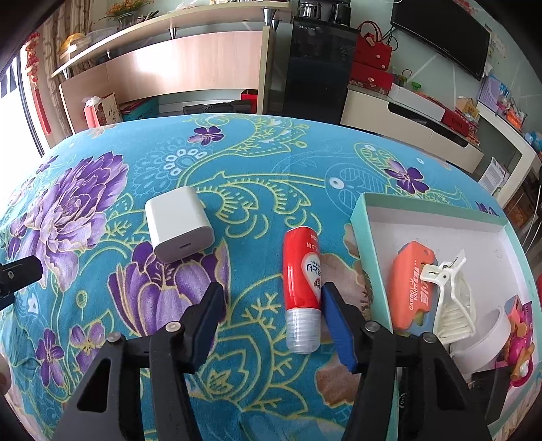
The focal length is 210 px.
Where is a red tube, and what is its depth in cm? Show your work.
Location: (301, 271)
Edges: (283, 291), (321, 289)
Apparent size = √((321 - 283)² + (291 - 289)²) = 38 px
Physical size ≈ 2.1 cm
Depth = focal length · physical size / apparent size = 210 · 2.1 / 38 = 11.6 cm
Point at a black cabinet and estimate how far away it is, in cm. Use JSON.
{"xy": [315, 61], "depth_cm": 74.5}
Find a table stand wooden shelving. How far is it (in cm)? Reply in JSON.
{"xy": [190, 68], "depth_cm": 90.5}
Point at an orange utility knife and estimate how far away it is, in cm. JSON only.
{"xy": [412, 278], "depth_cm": 10.7}
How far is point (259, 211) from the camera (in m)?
0.16
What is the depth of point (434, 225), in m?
0.16
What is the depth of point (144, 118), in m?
1.14
